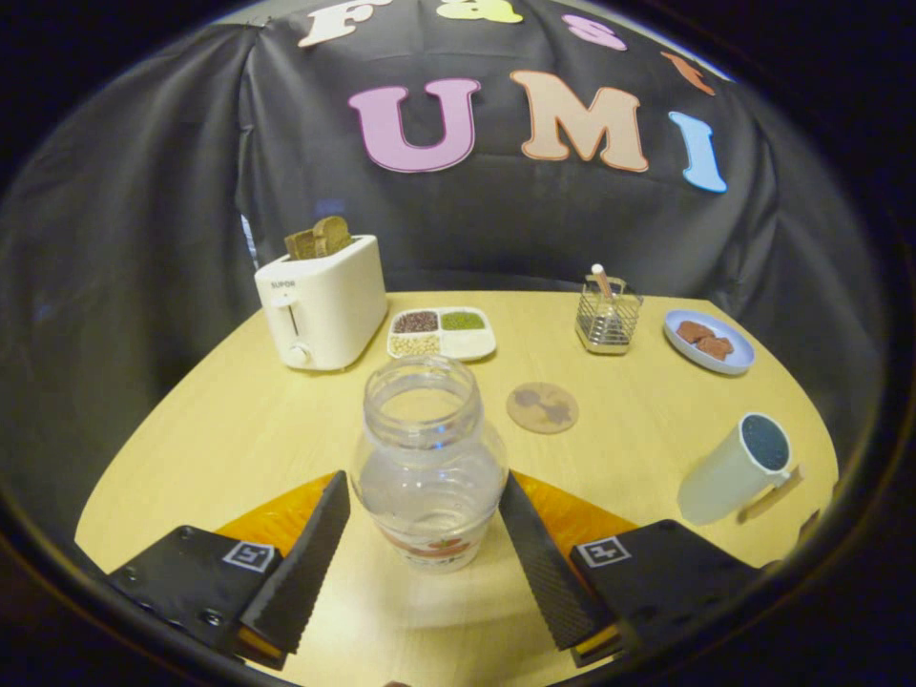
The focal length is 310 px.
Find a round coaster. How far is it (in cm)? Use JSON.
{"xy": [544, 411], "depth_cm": 31.3}
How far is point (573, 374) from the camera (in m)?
0.37
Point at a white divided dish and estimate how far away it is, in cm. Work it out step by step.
Pixel: (464, 344)
Edges: (387, 333), (493, 333)
Apparent size = 493 - 387 = 106 px
Actual size: about 14.8 cm
Distance from the camera = focal length * actual size / apparent size = 310 * 14.8 / 106 = 43.3 cm
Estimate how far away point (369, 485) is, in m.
0.11
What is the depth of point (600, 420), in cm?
30.0
